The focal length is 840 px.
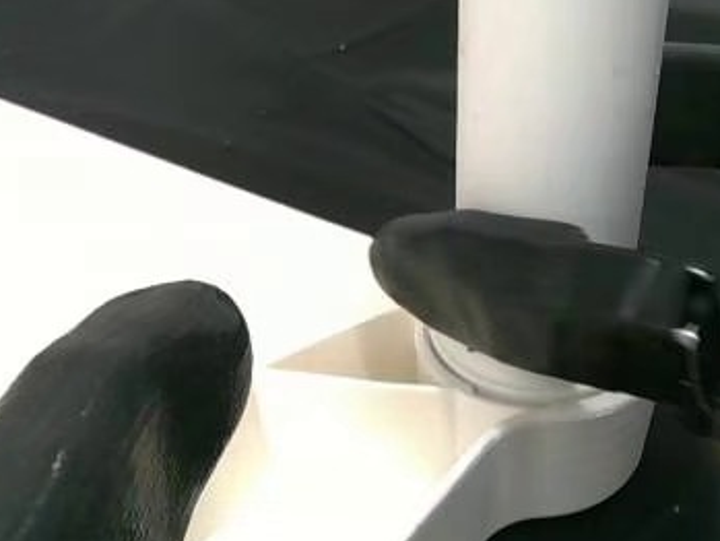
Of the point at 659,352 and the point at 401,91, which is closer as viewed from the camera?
the point at 659,352

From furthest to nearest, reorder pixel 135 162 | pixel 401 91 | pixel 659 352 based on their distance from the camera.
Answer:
pixel 401 91 → pixel 135 162 → pixel 659 352

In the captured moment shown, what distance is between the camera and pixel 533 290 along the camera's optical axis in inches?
5.17

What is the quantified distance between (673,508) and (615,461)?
0.019 metres

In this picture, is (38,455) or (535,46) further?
(535,46)

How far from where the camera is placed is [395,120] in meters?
0.316

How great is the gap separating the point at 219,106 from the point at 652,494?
23.4 cm

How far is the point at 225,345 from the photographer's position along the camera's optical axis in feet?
0.305

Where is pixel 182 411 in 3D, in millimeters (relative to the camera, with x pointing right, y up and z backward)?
(-17, -13, -82)

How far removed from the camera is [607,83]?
0.440ft

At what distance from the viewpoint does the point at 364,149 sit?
0.991 ft

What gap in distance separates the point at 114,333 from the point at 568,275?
7.5 centimetres

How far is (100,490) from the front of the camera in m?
0.065

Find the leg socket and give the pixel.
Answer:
[549, 393]

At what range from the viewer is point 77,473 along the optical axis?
0.064 metres

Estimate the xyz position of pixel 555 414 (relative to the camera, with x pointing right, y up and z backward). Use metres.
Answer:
(0.037, -0.027, -0.155)

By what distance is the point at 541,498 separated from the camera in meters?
0.170

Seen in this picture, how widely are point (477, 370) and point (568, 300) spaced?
3.6cm
